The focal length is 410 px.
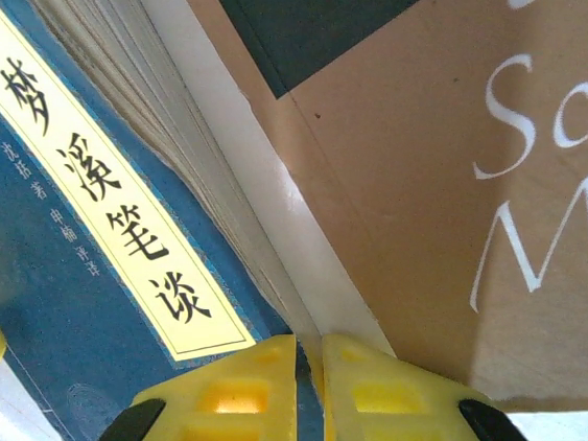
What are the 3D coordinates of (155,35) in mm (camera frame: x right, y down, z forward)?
(-25, -34, 74)

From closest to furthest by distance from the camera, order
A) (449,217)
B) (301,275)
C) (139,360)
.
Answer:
(449,217), (301,275), (139,360)

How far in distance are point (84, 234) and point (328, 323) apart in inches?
2.53

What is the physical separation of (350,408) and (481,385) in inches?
1.17

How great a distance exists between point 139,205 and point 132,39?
34mm

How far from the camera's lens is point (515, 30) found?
4.9cm

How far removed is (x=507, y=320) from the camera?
6.6 cm

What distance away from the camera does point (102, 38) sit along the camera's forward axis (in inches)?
3.03

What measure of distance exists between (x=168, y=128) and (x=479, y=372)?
73mm

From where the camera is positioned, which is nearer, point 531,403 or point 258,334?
point 531,403

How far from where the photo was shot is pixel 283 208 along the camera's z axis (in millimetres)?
79

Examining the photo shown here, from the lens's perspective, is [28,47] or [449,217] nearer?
[449,217]

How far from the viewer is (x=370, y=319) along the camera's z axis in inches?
3.20

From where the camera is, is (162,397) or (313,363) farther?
(313,363)

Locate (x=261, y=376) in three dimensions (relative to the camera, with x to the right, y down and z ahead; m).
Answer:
(-0.006, 0.027, 0.073)

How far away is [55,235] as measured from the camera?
0.357ft

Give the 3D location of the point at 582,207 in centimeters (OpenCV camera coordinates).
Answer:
(4.0, -0.2, 5.5)

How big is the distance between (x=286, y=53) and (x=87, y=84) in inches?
1.82

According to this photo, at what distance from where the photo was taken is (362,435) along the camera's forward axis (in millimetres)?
57

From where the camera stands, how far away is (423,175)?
0.06 m

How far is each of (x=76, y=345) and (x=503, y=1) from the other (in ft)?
0.47

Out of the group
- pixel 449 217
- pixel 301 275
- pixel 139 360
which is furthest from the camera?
pixel 139 360

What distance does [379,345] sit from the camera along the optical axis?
8.4cm
